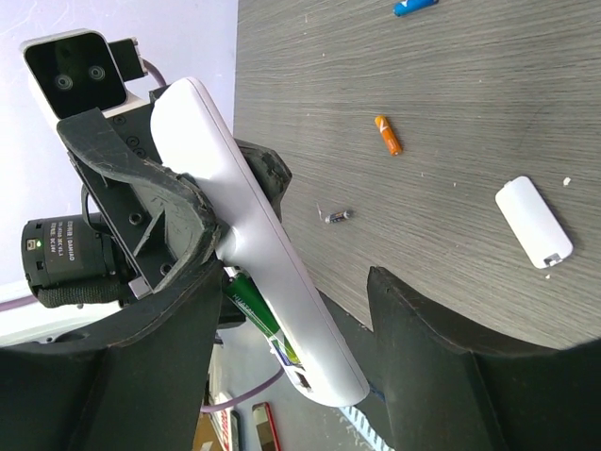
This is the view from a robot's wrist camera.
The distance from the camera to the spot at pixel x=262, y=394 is 66.4 centimeters.
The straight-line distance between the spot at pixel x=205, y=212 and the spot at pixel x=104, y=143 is 9.2 centimeters.
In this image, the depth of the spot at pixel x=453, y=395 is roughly 6.5 centimeters.
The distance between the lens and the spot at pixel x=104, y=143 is 17.3 centimeters.
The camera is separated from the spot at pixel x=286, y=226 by 54.3 centimeters.
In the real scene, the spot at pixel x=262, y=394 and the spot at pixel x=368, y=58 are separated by 57.5 centimeters, point to point.
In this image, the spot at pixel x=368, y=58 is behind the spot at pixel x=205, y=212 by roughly 25.2 centimeters.
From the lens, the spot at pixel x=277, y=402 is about 61.1 centimeters away.
